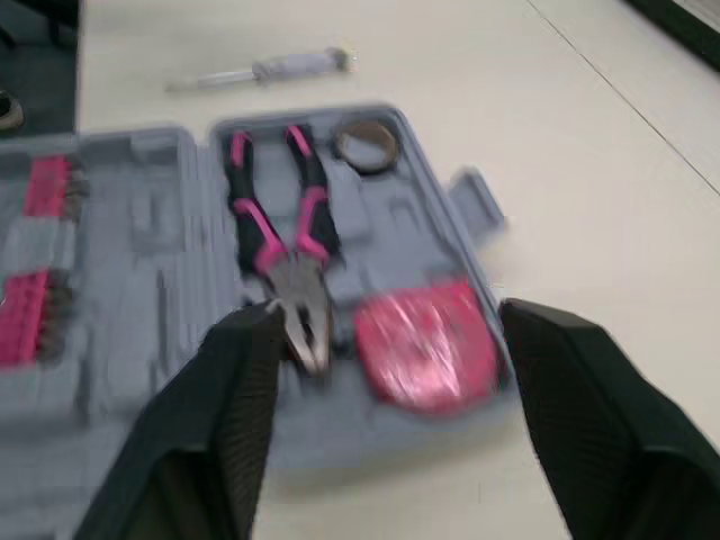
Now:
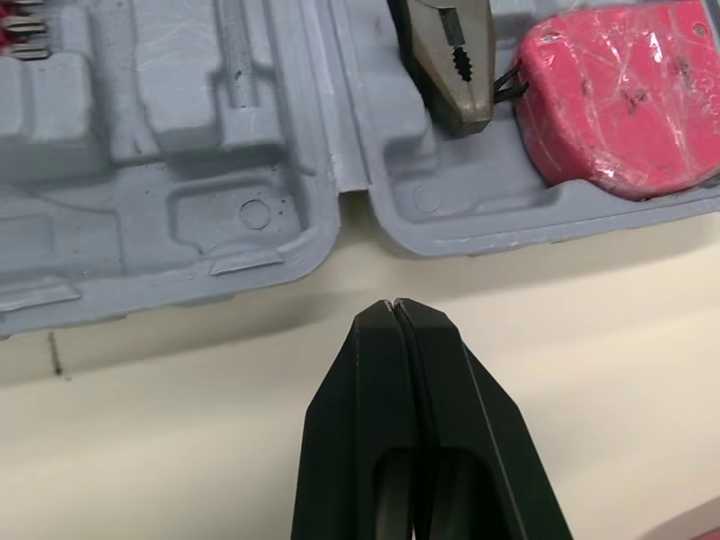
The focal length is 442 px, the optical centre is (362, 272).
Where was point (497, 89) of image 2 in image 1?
[338, 347]
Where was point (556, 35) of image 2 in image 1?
[369, 313]
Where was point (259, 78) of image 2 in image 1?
[180, 359]
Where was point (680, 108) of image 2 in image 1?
[452, 350]
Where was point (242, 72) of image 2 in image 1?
[170, 358]
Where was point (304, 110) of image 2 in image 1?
hidden
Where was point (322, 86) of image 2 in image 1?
hidden
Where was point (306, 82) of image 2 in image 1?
hidden
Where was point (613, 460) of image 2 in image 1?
out of view
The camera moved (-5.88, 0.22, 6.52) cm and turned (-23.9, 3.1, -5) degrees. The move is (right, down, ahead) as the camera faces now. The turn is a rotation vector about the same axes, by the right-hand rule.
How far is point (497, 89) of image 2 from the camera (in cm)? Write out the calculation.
Same point in image 1: (338, 347)
Lens distortion: small
Without the rotation = (338, 347) rotated by (23.9, -3.1, 5) degrees = (315, 156)
Parallax in x = 315 - 497 = -182 px
Pixels from centre = 315 - 362 = -47 px
Depth = (focal length * move right - pixels from centre * move ahead) / parallax = (442 * (-5.88) - (-47) * 6.52) / (-182) = (-2598.96 - (-306.44)) / (-182) = -2292.52 / (-182) = 12.6 cm
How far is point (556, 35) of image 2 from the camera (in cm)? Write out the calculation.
Same point in image 1: (369, 313)
Lens distortion: small
Without the rotation = (369, 313) rotated by (23.9, -3.1, 5) degrees = (349, 123)
Parallax in x = 349 - 556 = -207 px
Pixels from centre = 349 - 362 = -13 px
Depth = (focal length * move right - pixels from centre * move ahead) / parallax = (442 * (-5.88) - (-13) * 6.52) / (-207) = (-2598.96 - (-84.76)) / (-207) = -2514.2 / (-207) = 12.1 cm
